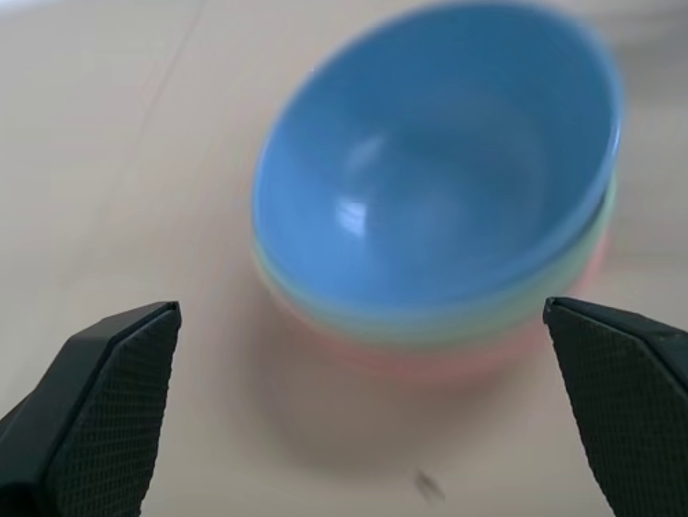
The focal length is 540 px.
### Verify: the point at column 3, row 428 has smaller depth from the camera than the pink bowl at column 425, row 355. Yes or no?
yes

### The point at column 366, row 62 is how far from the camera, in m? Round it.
In this image, the depth of the point at column 366, row 62 is roughly 0.26 m.

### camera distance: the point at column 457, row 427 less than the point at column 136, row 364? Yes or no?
no

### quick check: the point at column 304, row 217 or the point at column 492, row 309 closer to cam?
Measured from the camera, the closer of the point at column 304, row 217 and the point at column 492, row 309 is the point at column 492, row 309.

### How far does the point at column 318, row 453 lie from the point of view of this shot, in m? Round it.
The point at column 318, row 453 sits 0.21 m from the camera.

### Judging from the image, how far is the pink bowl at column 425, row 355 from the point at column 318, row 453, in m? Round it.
Taking depth into account, the pink bowl at column 425, row 355 and the point at column 318, row 453 are 0.06 m apart.

